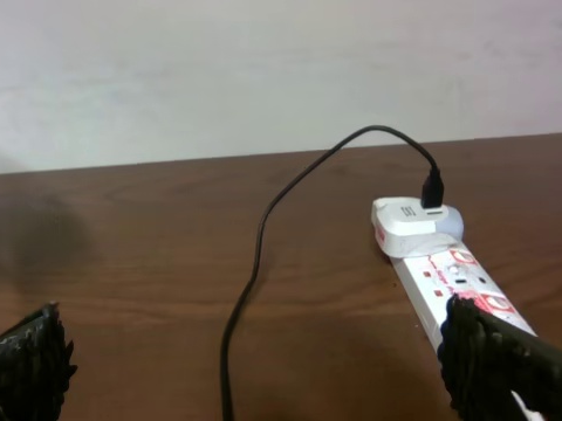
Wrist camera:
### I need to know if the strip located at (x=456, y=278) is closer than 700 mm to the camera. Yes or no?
yes

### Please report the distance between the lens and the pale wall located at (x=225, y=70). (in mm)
555 mm

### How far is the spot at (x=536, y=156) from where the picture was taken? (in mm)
554 mm

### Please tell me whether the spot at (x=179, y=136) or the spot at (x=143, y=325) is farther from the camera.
the spot at (x=179, y=136)

